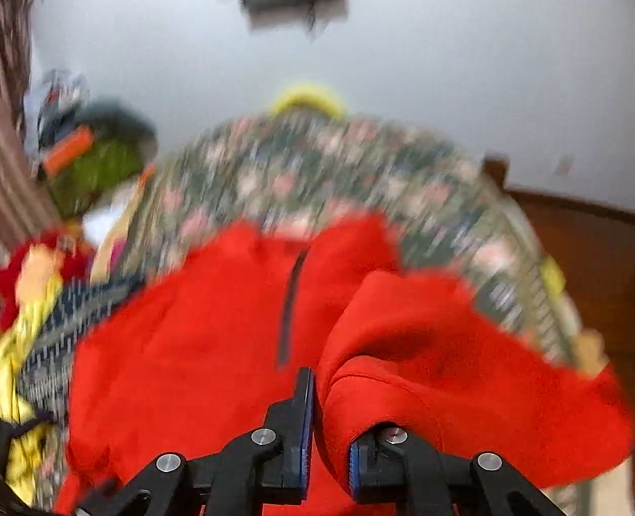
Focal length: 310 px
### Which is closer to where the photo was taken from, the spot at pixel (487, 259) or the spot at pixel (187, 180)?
the spot at pixel (487, 259)

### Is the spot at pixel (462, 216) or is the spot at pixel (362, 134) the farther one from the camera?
the spot at pixel (362, 134)

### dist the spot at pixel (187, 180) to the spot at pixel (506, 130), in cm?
~132.0 cm

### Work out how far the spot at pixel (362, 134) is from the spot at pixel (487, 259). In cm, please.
~38.0 cm

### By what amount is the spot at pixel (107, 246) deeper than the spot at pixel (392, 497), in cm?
~50.4 cm

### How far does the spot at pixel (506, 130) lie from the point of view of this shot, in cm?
~115.2 cm

